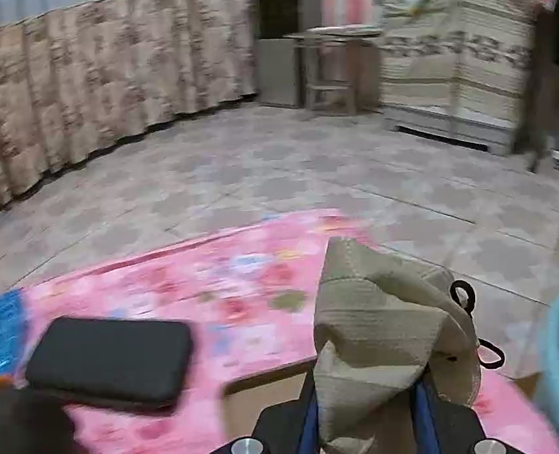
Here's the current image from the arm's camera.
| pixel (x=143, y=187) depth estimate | 1.8 metres |
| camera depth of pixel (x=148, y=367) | 0.3 metres |
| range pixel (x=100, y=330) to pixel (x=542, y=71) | 2.2 metres |
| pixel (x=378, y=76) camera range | 2.4 metres |
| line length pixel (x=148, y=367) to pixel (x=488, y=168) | 1.8 metres |
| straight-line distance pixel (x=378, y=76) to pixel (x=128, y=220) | 1.7 metres |
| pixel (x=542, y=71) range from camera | 1.7 metres |
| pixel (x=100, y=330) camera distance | 0.3 metres |
